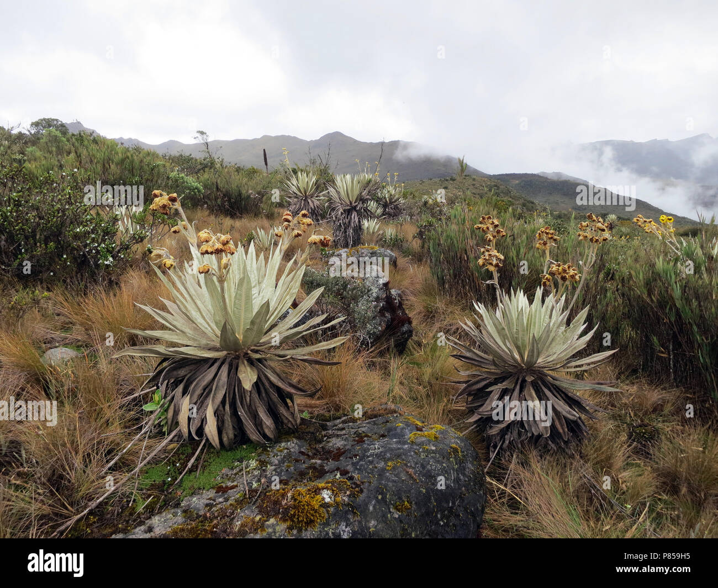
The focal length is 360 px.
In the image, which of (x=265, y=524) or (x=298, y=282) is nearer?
(x=265, y=524)

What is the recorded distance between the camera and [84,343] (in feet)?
9.98

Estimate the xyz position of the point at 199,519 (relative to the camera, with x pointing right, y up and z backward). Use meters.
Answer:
(-0.63, -0.89, -1.42)

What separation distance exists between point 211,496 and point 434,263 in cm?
469

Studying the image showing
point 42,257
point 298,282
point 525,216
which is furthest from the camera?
point 525,216

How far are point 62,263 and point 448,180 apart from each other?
44454mm

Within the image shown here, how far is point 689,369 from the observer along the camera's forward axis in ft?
10.1

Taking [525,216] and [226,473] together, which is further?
[525,216]

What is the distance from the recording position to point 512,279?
481 cm

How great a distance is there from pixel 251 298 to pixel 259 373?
0.43 metres

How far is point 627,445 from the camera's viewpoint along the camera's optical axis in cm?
260

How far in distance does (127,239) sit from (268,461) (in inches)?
155

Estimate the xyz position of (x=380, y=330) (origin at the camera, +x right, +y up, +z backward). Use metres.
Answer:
(0.23, -0.40, -3.88)

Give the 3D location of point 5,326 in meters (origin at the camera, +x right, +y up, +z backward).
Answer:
(-2.78, -0.26, -2.84)

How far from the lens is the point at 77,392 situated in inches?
87.0

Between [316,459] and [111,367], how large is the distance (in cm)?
158

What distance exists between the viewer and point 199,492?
1.58m

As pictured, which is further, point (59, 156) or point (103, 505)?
point (59, 156)

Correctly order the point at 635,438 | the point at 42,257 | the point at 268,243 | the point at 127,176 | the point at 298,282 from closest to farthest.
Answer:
the point at 298,282 → the point at 635,438 → the point at 42,257 → the point at 268,243 → the point at 127,176

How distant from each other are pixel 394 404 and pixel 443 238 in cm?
350

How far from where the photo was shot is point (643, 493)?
6.99ft

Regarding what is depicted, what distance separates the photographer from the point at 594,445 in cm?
250

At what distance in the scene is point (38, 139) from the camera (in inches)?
483
